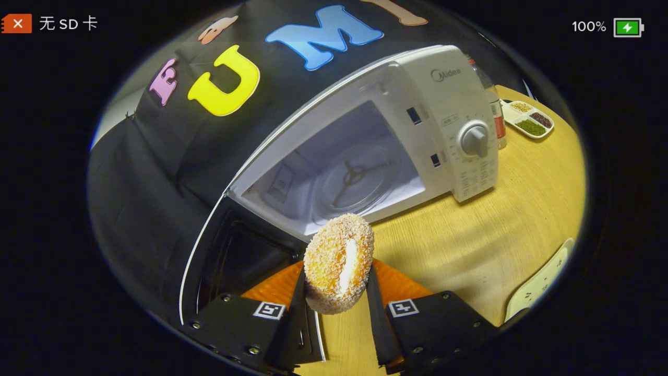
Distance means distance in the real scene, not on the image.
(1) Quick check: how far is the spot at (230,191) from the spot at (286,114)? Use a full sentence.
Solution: The vector from the spot at (230,191) to the spot at (286,114) has a length of 14.9 inches.
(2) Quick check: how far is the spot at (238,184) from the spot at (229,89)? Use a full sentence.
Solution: The vector from the spot at (238,184) to the spot at (229,89) has a length of 18.9 inches.
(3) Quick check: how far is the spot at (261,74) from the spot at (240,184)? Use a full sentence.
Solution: The vector from the spot at (261,74) to the spot at (240,184) has a length of 18.1 inches.
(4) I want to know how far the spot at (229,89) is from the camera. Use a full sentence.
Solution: Looking through the camera, the spot at (229,89) is about 15.8 inches away.
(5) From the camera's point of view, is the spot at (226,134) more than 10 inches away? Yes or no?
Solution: Yes.
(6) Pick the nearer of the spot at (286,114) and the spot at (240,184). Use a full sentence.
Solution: Between the spot at (286,114) and the spot at (240,184), the one more in the foreground is the spot at (240,184).
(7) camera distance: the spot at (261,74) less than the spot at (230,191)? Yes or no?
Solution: No.
